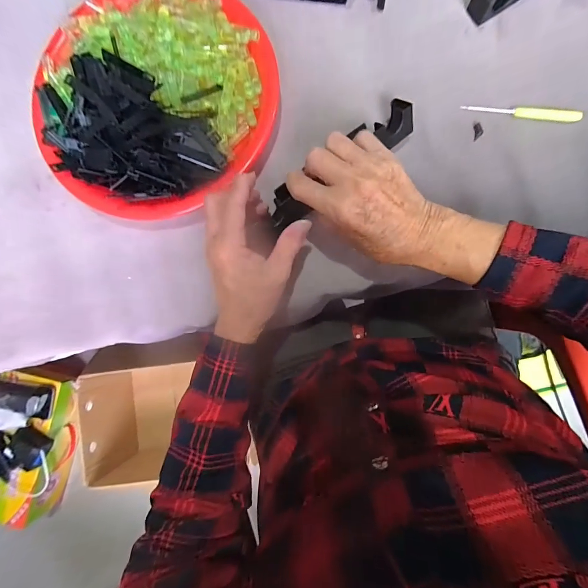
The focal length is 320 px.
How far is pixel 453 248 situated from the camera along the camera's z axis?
0.249m

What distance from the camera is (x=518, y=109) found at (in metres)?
0.322

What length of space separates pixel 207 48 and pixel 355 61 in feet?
0.516

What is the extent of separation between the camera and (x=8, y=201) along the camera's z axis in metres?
0.390

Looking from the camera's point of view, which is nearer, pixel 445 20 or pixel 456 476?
pixel 456 476

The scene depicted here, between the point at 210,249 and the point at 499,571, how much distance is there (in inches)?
11.29

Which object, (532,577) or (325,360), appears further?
(325,360)

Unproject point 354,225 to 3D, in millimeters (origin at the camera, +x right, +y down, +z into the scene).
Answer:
(49, -54, 253)

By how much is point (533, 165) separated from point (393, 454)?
31.5 centimetres

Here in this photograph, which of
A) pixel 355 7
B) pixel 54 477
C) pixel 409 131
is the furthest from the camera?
pixel 54 477

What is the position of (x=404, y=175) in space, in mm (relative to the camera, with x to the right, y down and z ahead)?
(90, -95, 256)

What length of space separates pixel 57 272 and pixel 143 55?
0.250 meters

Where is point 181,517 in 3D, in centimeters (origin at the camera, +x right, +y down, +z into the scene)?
(-9.5, 19.2, 27.9)

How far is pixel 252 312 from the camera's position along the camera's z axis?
0.284 meters

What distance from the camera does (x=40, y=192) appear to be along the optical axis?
1.254ft

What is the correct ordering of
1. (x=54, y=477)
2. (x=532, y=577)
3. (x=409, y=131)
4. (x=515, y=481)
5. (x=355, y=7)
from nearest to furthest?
1. (x=532, y=577)
2. (x=515, y=481)
3. (x=409, y=131)
4. (x=355, y=7)
5. (x=54, y=477)

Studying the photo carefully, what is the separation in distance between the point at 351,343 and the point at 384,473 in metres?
0.204

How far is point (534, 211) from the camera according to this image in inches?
12.23

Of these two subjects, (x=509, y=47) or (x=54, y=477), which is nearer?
(x=509, y=47)

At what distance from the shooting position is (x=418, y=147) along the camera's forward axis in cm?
32.8

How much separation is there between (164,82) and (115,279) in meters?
0.211

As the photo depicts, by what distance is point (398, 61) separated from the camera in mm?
346

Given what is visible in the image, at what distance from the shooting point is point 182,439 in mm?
298
